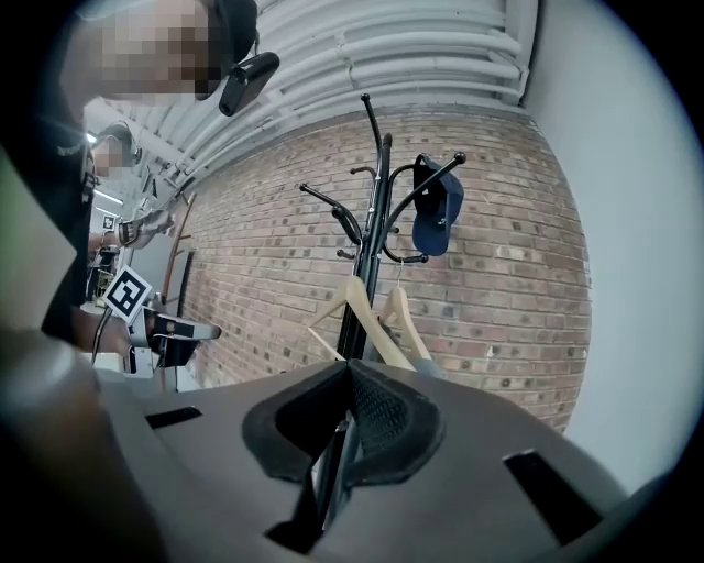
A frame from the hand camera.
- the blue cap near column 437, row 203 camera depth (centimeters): 44.1
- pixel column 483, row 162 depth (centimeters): 54.8
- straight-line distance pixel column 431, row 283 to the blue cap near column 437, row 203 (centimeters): 26.7
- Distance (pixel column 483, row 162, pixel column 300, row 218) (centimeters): 93.3
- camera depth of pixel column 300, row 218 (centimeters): 80.7
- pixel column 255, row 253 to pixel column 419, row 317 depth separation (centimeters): 32.7
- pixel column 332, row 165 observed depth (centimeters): 81.4
